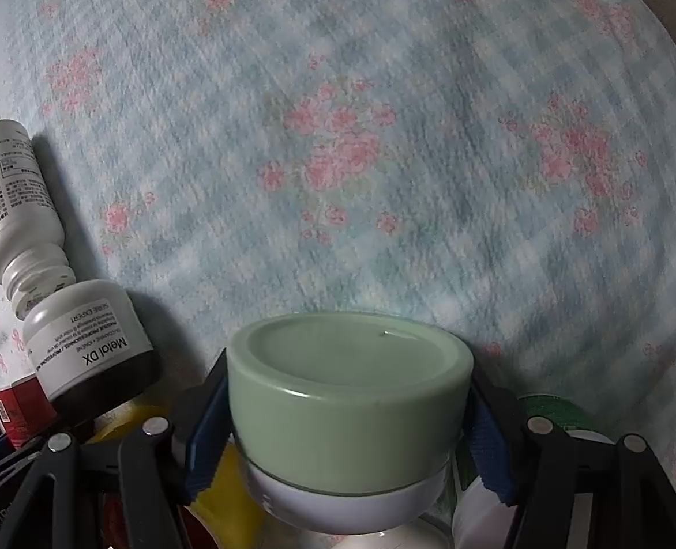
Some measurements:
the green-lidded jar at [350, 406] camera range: 7 centimeters
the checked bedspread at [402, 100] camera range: 10 centimeters
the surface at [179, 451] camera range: 7 centimeters
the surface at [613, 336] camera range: 10 centimeters
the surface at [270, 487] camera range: 8 centimeters
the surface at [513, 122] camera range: 10 centimeters
